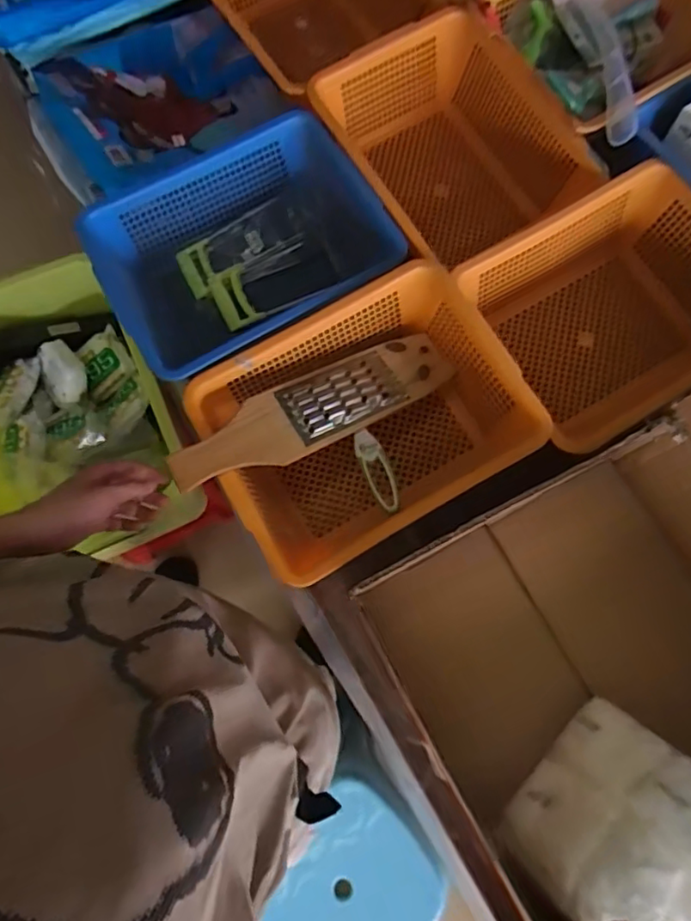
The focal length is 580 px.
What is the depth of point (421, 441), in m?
0.693
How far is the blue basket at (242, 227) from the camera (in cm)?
82.9
